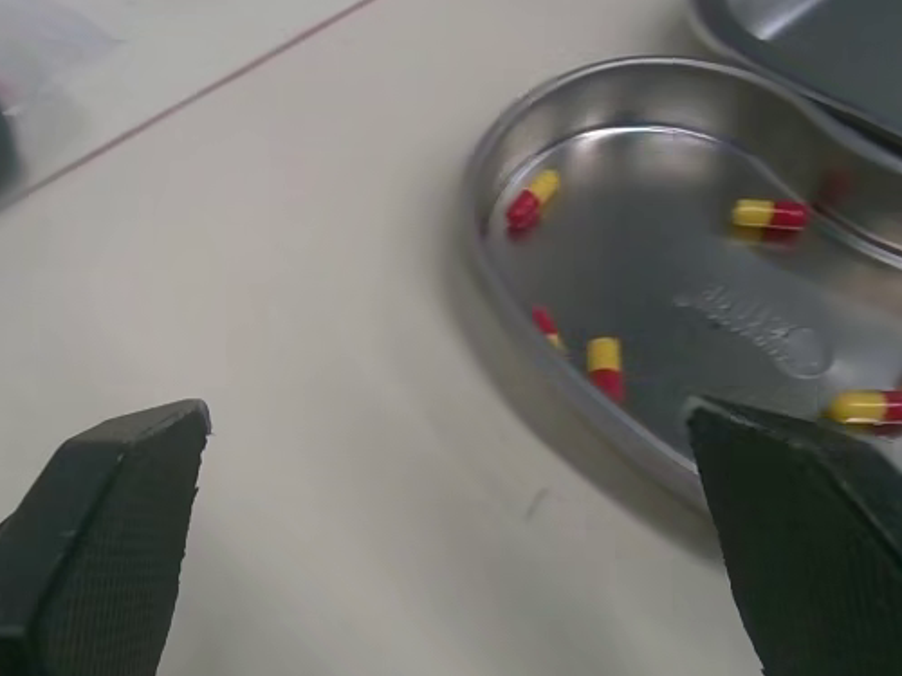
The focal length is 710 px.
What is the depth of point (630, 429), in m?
0.148
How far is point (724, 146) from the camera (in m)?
0.216
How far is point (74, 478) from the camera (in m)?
0.070
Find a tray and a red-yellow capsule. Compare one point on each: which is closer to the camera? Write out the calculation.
Tray: at (655, 141), depth ≈ 22.1 cm
Red-yellow capsule: at (859, 406), depth ≈ 16.2 cm
Comparison: 16.2 < 22.1
Closer to the camera: red-yellow capsule
